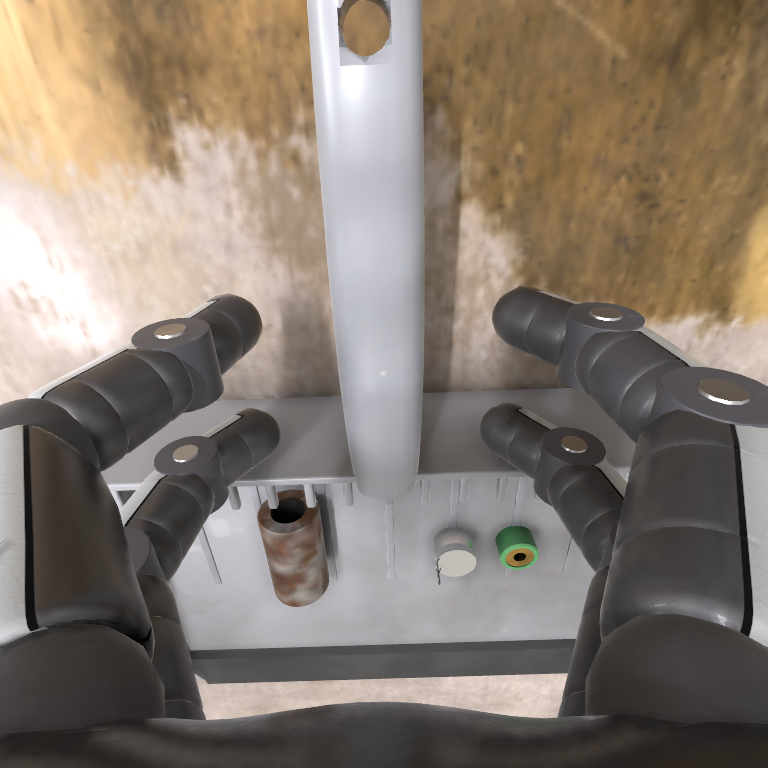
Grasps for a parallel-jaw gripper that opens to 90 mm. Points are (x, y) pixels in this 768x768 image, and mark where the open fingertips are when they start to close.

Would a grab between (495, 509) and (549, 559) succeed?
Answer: Yes

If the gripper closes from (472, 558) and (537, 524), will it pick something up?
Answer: No

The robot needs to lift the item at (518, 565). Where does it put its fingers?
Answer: [[479, 580], [552, 494]]

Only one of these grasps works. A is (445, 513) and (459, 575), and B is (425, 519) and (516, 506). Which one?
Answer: A

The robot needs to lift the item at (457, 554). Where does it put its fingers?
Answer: [[409, 551], [495, 539]]

